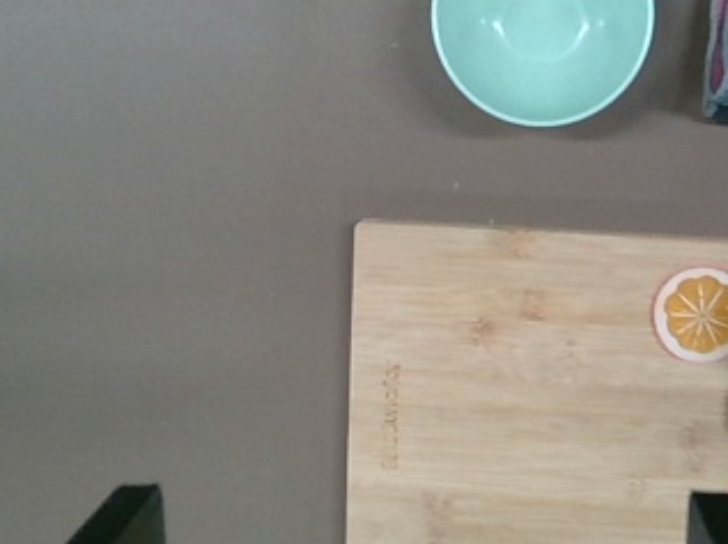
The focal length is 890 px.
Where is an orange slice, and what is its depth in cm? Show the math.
Position in the image: (699, 311)
Endpoints: (701, 267), (701, 361)
Apparent size = 361 − 267 = 94 px
Real size ≈ 5.7 cm
Distance from the camera = focal length × real size ÷ apparent size = 890 × 5.7 ÷ 94 = 54.0 cm
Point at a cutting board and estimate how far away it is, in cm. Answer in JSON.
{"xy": [529, 439], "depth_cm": 54.5}
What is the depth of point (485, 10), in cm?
51.3
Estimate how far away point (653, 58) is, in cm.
53.0
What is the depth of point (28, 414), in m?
0.58
